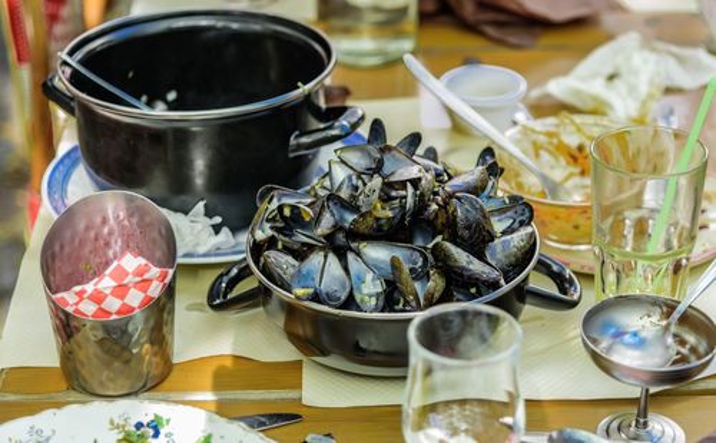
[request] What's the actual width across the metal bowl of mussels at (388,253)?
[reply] approx. 201 mm
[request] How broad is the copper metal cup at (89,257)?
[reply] approx. 81 mm
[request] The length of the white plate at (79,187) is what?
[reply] approx. 244 mm
